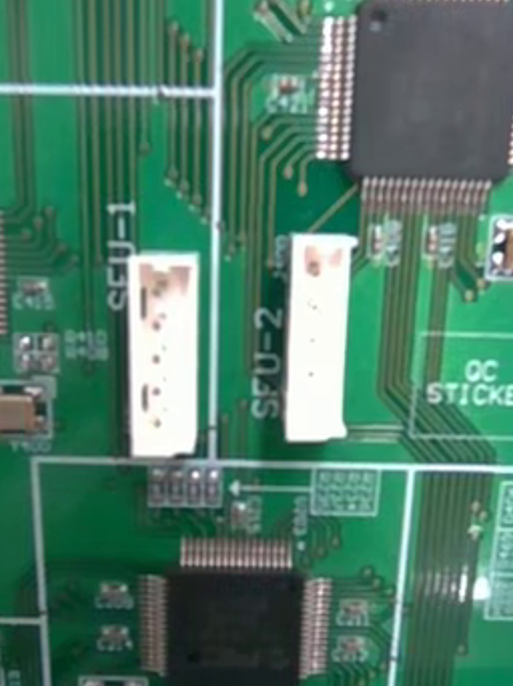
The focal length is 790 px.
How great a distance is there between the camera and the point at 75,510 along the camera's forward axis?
0.178 feet

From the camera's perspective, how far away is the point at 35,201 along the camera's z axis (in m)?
0.051

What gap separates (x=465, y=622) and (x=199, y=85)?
0.135 ft

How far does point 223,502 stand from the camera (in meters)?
0.054

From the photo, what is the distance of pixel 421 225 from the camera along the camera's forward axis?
0.170 ft

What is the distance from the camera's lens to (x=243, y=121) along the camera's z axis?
0.051 m

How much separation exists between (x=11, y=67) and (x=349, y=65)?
2.0cm

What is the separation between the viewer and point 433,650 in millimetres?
57

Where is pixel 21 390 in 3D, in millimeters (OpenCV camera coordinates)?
(-16, 3, 53)

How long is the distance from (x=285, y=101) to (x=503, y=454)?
0.027m

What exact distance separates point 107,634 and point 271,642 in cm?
1.2

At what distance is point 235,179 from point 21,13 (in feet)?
0.052

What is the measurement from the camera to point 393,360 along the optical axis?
0.053 m

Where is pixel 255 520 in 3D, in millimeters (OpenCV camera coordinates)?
(0, 13, 55)

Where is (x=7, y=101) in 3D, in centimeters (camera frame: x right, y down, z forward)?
(-1.5, -1.5, 5.0)

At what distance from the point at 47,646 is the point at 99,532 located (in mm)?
10

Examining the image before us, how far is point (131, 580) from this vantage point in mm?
55

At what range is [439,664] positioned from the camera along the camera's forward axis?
0.186ft
